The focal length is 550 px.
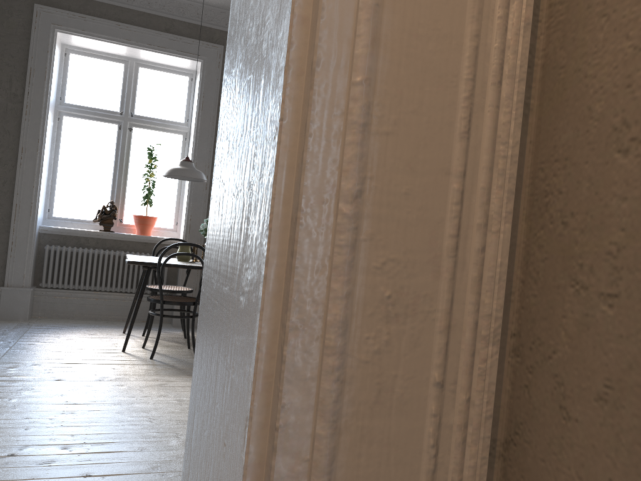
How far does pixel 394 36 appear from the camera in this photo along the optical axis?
0.45 metres

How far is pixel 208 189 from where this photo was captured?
5.81 meters

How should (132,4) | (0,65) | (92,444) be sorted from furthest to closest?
(132,4) → (0,65) → (92,444)

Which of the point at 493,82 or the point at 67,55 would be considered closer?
the point at 493,82

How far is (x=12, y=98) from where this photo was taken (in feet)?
17.0

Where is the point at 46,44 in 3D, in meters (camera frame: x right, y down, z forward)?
(-2.82, -1.85, 5.24)

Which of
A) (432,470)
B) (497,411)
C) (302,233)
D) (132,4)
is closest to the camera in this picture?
(302,233)

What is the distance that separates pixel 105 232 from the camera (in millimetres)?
5649

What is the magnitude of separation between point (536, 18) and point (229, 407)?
0.48 meters

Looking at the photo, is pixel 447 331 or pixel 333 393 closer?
pixel 333 393

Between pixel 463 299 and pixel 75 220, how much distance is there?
6.02 meters

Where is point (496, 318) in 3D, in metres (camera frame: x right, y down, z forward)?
(0.13, 0.07, 0.49)

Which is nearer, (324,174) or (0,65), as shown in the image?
(324,174)

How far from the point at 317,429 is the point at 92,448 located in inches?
96.3

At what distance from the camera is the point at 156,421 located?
9.50 feet

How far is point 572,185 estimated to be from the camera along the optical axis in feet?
1.60

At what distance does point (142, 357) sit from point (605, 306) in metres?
4.30

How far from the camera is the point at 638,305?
16.3 inches

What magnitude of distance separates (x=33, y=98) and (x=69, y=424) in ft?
12.1

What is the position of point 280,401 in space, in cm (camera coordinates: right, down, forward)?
(-5, 12, 43)

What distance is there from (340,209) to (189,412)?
1.55ft

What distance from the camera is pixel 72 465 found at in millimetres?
2287

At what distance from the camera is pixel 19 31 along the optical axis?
204 inches
